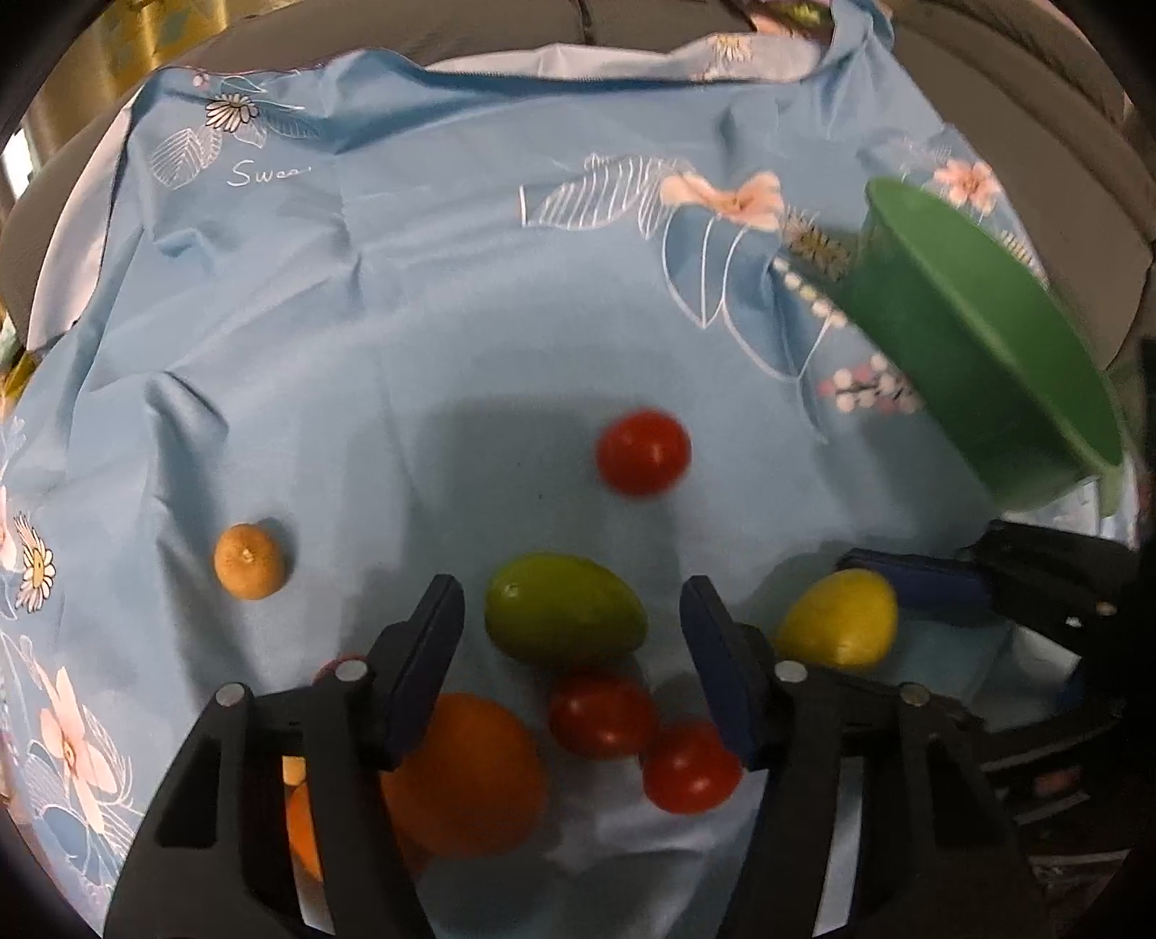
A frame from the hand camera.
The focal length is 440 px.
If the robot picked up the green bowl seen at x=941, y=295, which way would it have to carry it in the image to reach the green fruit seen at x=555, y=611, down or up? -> down
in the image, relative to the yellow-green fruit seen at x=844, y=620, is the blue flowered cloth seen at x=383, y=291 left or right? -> left
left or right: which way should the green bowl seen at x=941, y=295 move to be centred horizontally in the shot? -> left
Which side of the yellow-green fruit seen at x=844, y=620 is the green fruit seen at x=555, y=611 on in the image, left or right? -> left
